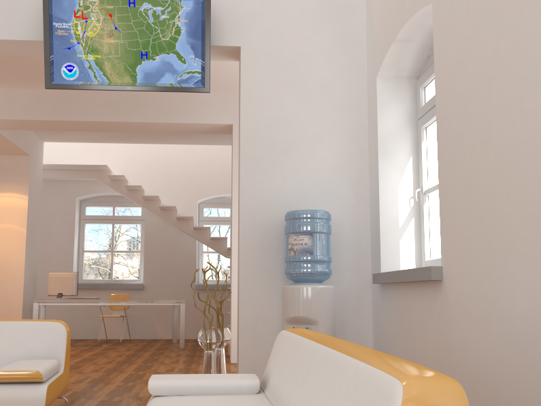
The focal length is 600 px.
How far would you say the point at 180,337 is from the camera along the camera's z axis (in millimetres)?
9224

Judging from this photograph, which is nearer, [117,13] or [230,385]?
[230,385]

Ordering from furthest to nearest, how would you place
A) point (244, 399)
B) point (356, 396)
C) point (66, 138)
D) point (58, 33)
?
point (66, 138) → point (58, 33) → point (244, 399) → point (356, 396)

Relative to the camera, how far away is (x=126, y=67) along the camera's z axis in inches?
201

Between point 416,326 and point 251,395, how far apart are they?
5.13 feet

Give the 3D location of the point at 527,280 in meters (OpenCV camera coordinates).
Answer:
(1.08, 0.33, 2.57)

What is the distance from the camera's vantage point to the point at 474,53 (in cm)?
315

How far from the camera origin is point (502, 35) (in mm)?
2851

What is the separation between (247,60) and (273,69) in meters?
0.24

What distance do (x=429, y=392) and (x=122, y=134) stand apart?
9.03m

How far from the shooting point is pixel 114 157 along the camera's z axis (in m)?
11.5

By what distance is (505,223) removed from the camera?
2.78 m

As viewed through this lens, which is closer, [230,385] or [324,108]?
[230,385]

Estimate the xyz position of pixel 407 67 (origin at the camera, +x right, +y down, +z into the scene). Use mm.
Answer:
(1115, -1096, 4967)

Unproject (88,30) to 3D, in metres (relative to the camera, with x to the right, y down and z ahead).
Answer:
(-1.53, -1.44, 5.04)

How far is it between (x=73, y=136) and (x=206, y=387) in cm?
788

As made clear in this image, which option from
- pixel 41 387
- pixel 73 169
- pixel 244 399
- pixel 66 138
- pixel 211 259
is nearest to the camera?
pixel 244 399

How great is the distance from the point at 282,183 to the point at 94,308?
7090 millimetres

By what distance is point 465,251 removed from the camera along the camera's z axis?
321 centimetres

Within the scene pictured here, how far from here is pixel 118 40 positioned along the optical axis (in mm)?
5073

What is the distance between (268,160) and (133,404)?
7.40ft

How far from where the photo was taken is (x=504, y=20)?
283 centimetres

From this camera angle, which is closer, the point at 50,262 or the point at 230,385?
the point at 230,385
